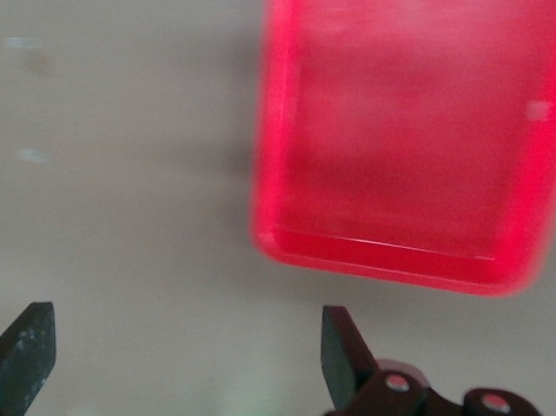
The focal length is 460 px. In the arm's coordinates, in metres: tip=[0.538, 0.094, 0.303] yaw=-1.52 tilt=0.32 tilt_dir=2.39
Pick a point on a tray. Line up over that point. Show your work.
Tray: at (413, 94)
Spot straight below the gripper: (277, 116)
Gap right in the image ≈ 0.120 m
Gap up in the image ≈ 0.020 m
Image right, in the arm's axes = (cos(yaw), sin(yaw)) = (cos(-1.52), sin(-1.52)) = (0.051, -0.999)
Image up, in the arm's axes = (-sin(yaw), cos(yaw)) = (0.999, 0.051)
Move = gap right × image right + gap up × image up = 0.120 × (0.051, -0.999) + 0.020 × (0.999, 0.051) = (0.026, -0.119) m
Target = tip + move = (0.538, 0.094) + (0.026, -0.119) = (0.564, -0.025) m
Length of the move = √(0.026² + (-0.119)²) = 0.122 m
Lined up already (within 0.02 m)? 0.122 ≥ 0.02, so no
